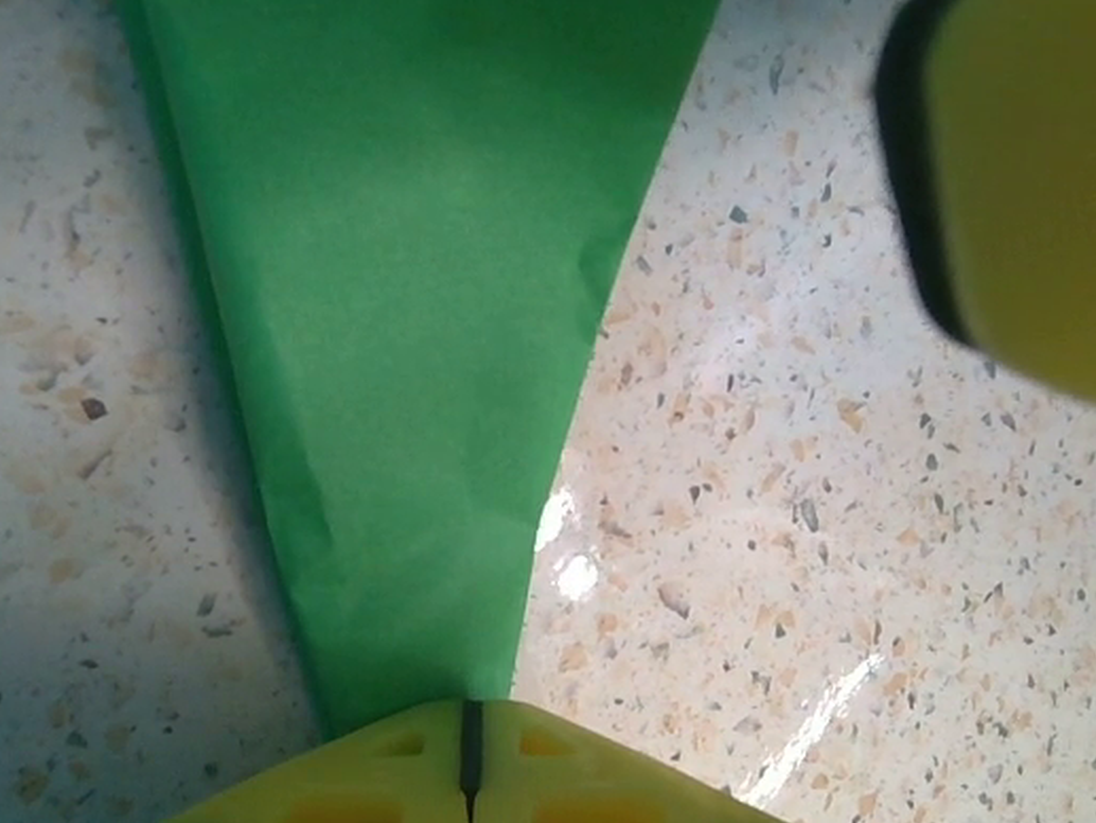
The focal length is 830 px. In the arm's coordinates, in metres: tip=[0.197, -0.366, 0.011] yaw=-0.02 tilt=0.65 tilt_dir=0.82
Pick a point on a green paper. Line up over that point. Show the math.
Green paper: at (410, 128)
Spot straight below the gripper: (462, 741)
Offset right in the picture ≈ -0.009 m
Offset up in the picture ≈ 0.067 m
Picture right, in the arm's axes = (cos(yaw), sin(yaw)) = (cos(-0.02), sin(-0.02)) = (1.000, -0.020)
Picture up, in the arm's axes = (-sin(yaw), cos(yaw)) = (0.020, 1.000)
Move = offset right · picture right + offset up · picture up = -0.009 · (1.000, -0.020) + 0.067 · (0.020, 1.000) = (-0.008, 0.067) m
Goal = tip + move = (0.197, -0.366) + (-0.008, 0.067) = (0.189, -0.299) m
Distance to move = √((-0.008)² + 0.067²) = 0.067 m
Lined up already (within 0.02 m)? 0.067 ≥ 0.02, so no
